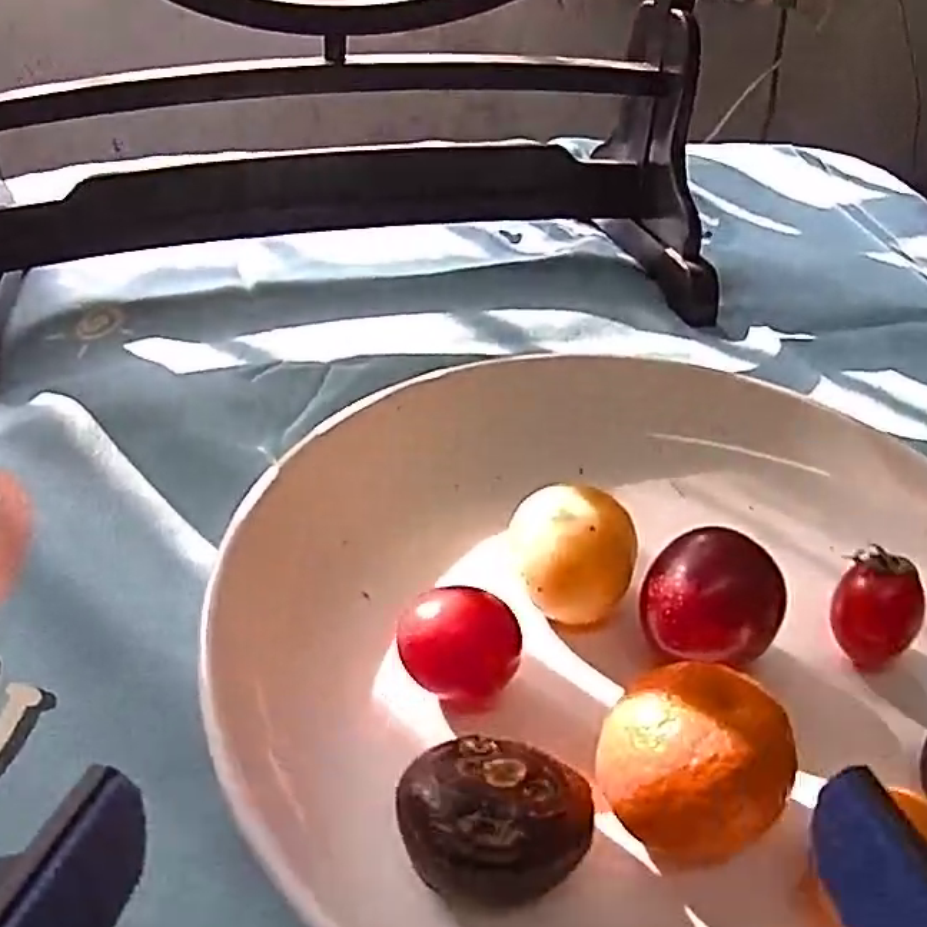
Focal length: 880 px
Starting at the orange at (695, 760) in the picture, which horizontal direction leads toward the dark brown fruit at (494, 818), left or right?
Answer:
Left
A box must be placed so both the dark brown fruit at (494, 818) and the orange at (695, 760) are to its left in the image. Which one should it sit just beside, the dark brown fruit at (494, 818) or the orange at (695, 760)?
Answer:
The orange
